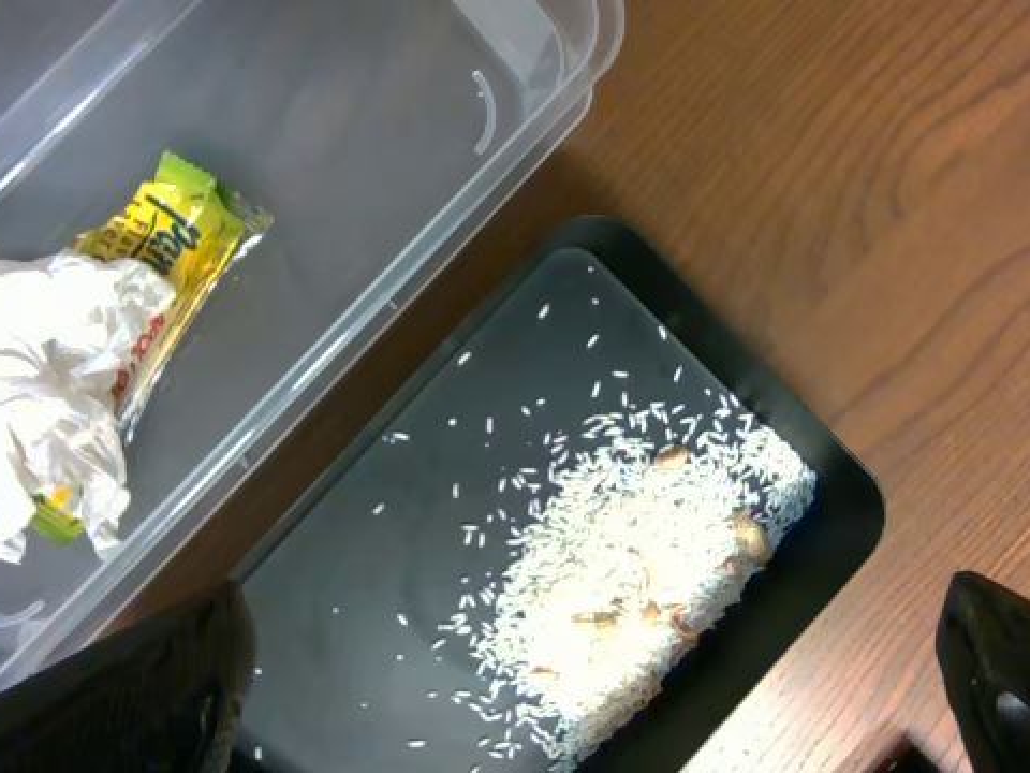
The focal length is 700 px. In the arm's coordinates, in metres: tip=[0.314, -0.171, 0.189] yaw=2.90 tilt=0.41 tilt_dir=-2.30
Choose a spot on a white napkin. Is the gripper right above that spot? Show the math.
White napkin: at (9, 406)
Where the gripper would land: (488, 433)
Offset right in the image: about -0.152 m
Offset up in the image: about 0.017 m
Image right, in the arm's axes = (cos(yaw), sin(yaw)) = (cos(2.90), sin(2.90)) = (-0.971, 0.239)
Image up, in the arm's axes = (-sin(yaw), cos(yaw)) = (-0.239, -0.971)
Move = offset right * image right + offset up * image up = -0.152 * (-0.971, 0.239) + 0.017 * (-0.239, -0.971) = (0.144, -0.053) m
Goal = tip + move = (0.314, -0.171) + (0.144, -0.053) = (0.458, -0.224) m
Length of the move = sqrt(0.144^2 + (-0.053)^2) = 0.153 m
Lined up (within 0.02 m)? 0.153 >= 0.02, so no
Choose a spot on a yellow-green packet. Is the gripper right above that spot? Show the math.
Yellow-green packet: at (172, 237)
Where the gripper would land: (488, 433)
Offset right in the image: about -0.109 m
Offset up in the image: about 0.073 m
Image right, in the arm's axes = (cos(yaw), sin(yaw)) = (cos(2.90), sin(2.90)) = (-0.971, 0.239)
Image up, in the arm's axes = (-sin(yaw), cos(yaw)) = (-0.239, -0.971)
Move = offset right * image right + offset up * image up = -0.109 * (-0.971, 0.239) + 0.073 * (-0.239, -0.971) = (0.088, -0.097) m
Goal = tip + move = (0.314, -0.171) + (0.088, -0.097) = (0.402, -0.268) m
Length of the move = sqrt(0.088^2 + (-0.097)^2) = 0.131 m
Lined up (within 0.02 m)? 0.131 >= 0.02, so no
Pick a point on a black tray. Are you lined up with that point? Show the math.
Black tray: at (395, 540)
Where the gripper would land: (488, 433)
Offset right in the image: about -0.038 m
Offset up in the image: about -0.044 m
Image right, in the arm's axes = (cos(yaw), sin(yaw)) = (cos(2.90), sin(2.90)) = (-0.971, 0.239)
Image up, in the arm's axes = (-sin(yaw), cos(yaw)) = (-0.239, -0.971)
Move = offset right * image right + offset up * image up = -0.038 * (-0.971, 0.239) + (-0.044) * (-0.239, -0.971) = (0.047, 0.034) m
Goal = tip + move = (0.314, -0.171) + (0.047, 0.034) = (0.361, -0.137) m
Length of the move = sqrt(0.047^2 + 0.034^2) = 0.058 m
Lined up (within 0.02 m)? 0.058 >= 0.02, so no
